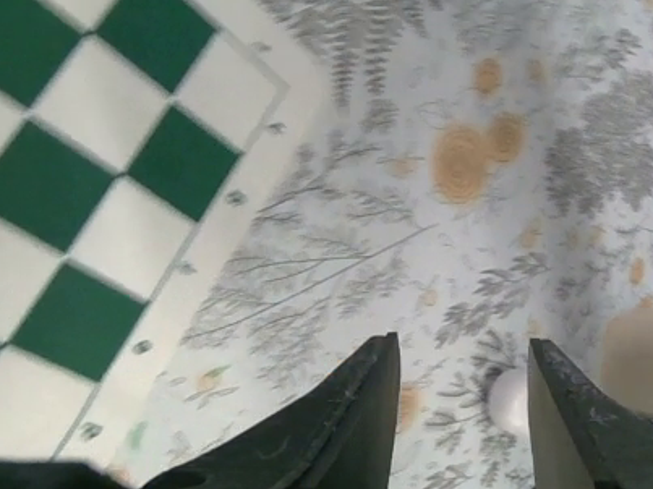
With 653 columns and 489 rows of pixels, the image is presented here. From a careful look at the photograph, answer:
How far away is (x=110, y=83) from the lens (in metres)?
0.286

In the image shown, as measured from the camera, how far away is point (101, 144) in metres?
0.286

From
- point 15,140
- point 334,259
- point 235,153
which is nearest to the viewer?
point 15,140

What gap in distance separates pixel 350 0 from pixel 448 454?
0.261 m

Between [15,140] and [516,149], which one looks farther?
[516,149]

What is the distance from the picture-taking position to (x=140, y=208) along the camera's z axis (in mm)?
297

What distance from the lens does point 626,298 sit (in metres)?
0.507

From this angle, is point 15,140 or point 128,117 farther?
point 128,117

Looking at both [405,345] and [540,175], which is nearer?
[405,345]

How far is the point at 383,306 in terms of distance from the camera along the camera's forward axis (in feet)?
1.224

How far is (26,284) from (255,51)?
0.431 ft

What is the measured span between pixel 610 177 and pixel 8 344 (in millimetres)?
386

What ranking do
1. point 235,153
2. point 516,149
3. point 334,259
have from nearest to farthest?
point 235,153 < point 334,259 < point 516,149

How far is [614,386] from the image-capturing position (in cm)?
14.8

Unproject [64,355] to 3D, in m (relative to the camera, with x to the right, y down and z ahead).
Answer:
(-0.097, 0.042, 0.287)

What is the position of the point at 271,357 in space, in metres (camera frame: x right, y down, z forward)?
(-0.024, 0.053, 0.338)

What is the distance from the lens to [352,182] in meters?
0.353

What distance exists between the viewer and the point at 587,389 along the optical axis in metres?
0.102

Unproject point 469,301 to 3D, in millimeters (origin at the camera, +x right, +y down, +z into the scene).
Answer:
(85, 34, 409)

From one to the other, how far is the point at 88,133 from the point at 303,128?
0.308 ft

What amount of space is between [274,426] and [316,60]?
0.264m

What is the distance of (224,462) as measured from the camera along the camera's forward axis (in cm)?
8.2

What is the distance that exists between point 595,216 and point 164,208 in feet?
1.011
